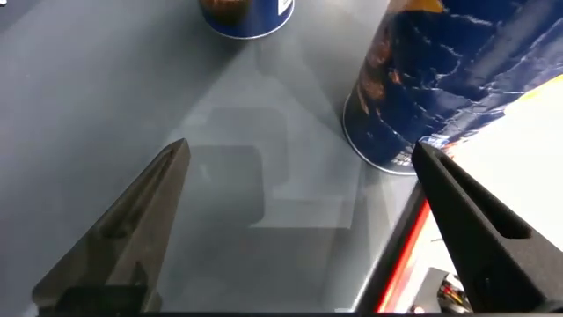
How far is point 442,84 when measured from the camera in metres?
0.098

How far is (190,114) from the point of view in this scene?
180 millimetres

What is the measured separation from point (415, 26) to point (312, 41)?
114 millimetres

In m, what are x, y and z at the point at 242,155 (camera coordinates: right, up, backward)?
(-0.024, 0.005, -0.170)

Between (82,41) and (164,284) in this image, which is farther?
(82,41)

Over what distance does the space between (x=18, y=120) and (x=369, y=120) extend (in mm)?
222

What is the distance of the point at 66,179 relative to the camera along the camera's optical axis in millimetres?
169

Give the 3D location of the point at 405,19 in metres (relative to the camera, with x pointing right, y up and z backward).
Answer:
(0.041, 0.048, -0.095)

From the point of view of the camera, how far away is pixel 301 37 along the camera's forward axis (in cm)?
19.7

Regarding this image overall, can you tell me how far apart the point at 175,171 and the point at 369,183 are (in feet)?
0.336

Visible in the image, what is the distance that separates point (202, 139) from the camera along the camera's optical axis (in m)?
0.174

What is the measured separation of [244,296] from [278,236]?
3.4 centimetres

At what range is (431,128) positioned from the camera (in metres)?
0.120

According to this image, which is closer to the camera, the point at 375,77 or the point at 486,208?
the point at 486,208

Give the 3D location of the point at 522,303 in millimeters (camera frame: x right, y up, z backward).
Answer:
(58, -34, -70)

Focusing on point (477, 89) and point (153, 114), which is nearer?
point (477, 89)

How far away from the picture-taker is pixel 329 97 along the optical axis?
18.1 cm

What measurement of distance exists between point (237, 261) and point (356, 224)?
0.214 feet

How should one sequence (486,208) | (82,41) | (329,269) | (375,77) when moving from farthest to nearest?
(82,41), (329,269), (375,77), (486,208)

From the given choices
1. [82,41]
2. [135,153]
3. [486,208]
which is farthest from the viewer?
[82,41]

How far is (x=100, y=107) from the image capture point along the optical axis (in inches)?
7.34

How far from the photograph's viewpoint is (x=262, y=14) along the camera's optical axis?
0.183m

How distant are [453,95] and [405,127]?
2.9 cm
